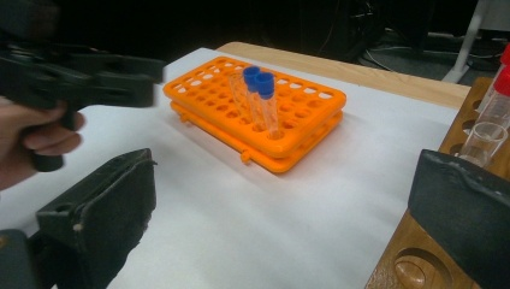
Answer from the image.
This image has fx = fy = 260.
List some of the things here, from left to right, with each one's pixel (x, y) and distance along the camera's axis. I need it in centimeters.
- blue-capped test tube: [249, 74], 23.5 cm
- blue-capped test tube: [264, 81], 21.8 cm
- orange test tube rack: [308, 111], 29.1 cm
- wooden test tube rack: [411, 259], 12.5 cm

